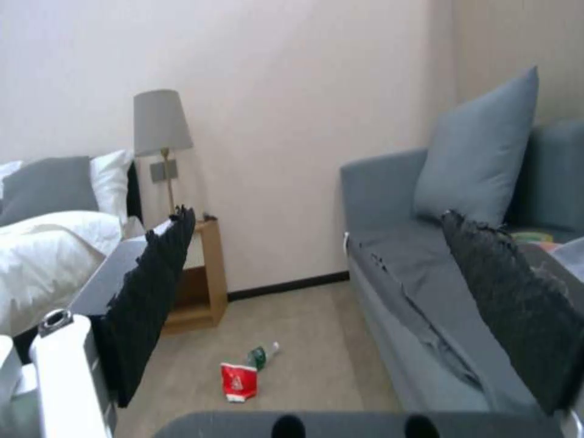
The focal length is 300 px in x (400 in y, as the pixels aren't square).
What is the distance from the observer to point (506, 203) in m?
1.081

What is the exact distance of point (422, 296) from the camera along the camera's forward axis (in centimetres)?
75.0

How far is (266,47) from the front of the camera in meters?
1.832

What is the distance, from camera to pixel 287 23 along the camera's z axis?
71.24 inches

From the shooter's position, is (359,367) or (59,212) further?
(59,212)

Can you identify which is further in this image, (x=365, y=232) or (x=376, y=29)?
(x=376, y=29)

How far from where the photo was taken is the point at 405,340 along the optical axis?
2.362ft

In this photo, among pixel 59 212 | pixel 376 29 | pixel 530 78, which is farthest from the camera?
pixel 376 29

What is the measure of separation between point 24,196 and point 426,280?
1.821 metres

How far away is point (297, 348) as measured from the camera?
4.402 ft

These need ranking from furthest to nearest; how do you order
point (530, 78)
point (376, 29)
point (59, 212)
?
point (376, 29) → point (59, 212) → point (530, 78)

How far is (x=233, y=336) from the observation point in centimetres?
153.7

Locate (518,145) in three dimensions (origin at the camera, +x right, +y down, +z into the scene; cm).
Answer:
(82.7, -20.2, 107.3)

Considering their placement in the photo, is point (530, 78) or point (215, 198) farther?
point (215, 198)

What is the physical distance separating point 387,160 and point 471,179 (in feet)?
1.991

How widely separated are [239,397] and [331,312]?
65.6cm

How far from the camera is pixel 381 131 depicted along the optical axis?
1.876 m

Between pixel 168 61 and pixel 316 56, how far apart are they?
0.928 m

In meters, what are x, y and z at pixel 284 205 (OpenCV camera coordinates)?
(-0.052, -0.066, 1.940)

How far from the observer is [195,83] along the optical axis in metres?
1.866

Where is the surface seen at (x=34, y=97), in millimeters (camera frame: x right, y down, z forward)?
(-1647, -586, 1878)

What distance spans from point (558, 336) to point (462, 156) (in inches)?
54.13

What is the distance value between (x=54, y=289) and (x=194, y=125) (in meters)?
1.063
